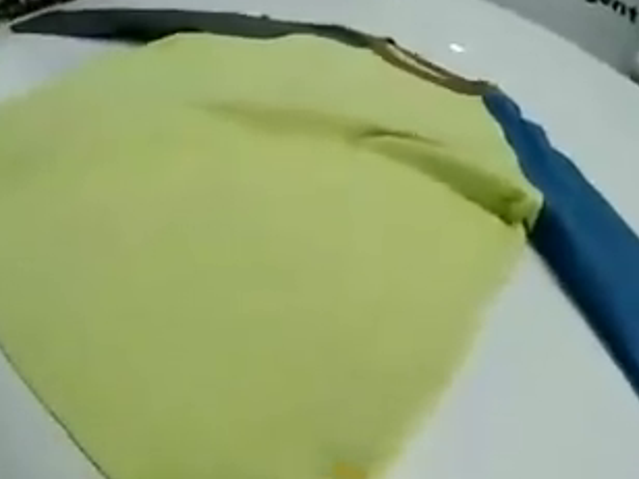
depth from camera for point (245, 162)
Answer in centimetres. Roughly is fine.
23cm.
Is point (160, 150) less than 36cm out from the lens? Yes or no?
Yes.
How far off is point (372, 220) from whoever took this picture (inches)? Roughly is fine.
8in.
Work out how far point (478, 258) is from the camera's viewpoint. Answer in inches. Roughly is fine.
8in.
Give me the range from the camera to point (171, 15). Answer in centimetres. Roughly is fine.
44cm.
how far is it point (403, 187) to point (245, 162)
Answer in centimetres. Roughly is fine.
9cm.
